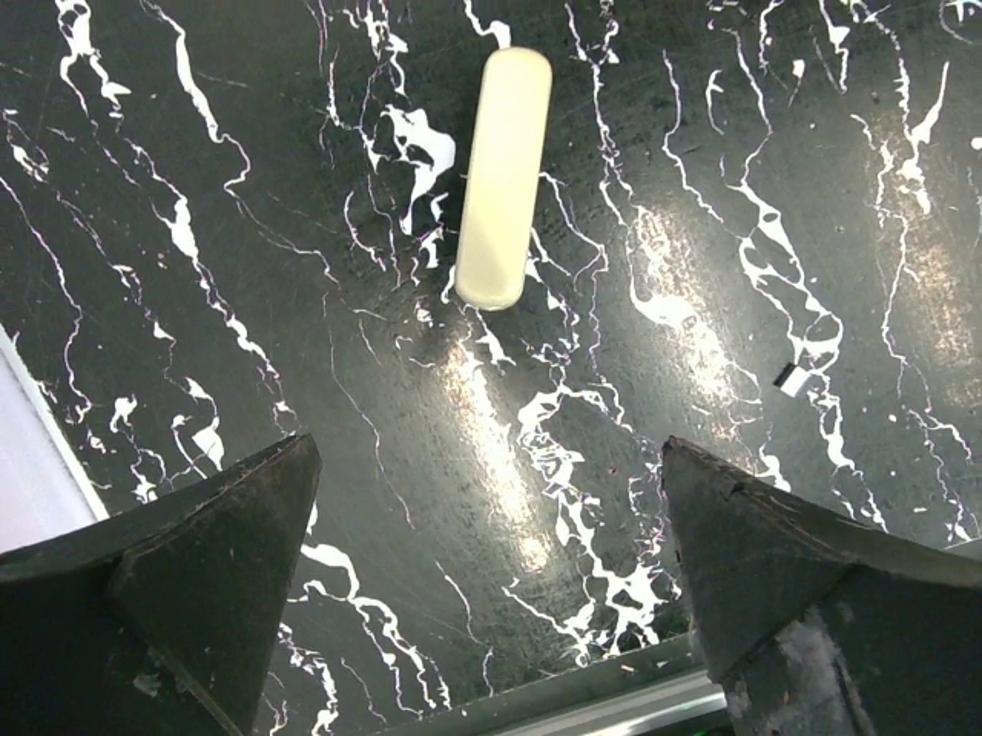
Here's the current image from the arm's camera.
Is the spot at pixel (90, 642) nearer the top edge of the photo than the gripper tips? No.
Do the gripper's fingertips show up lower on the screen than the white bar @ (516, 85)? Yes.
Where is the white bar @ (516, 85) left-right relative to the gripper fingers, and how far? From here, 0.010 m to the right.
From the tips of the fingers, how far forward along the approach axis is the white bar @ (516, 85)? About 0.158 m along the axis.
